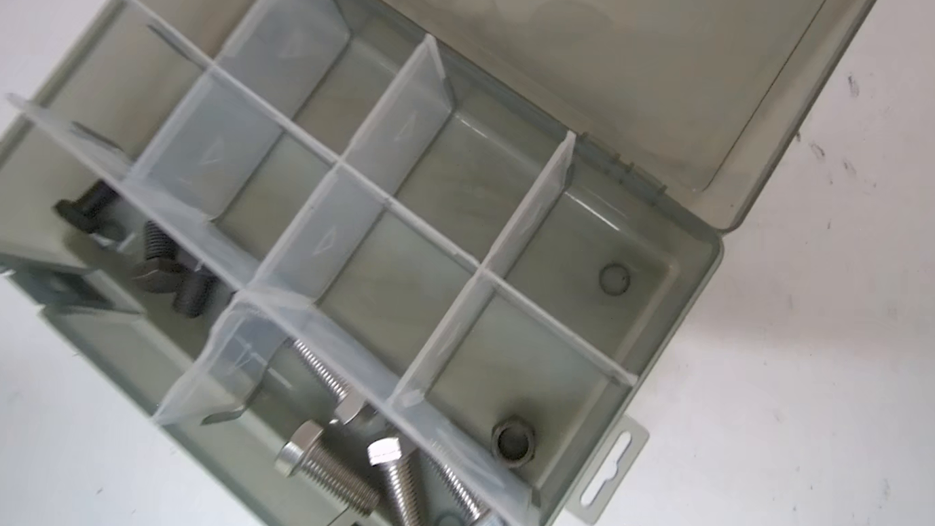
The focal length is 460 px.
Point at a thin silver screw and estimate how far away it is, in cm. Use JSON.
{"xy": [305, 456], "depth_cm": 21.2}
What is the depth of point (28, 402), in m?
0.249
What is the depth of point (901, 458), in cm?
21.4
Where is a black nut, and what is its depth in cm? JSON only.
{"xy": [514, 433], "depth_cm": 22.1}
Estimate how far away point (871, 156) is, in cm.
23.3
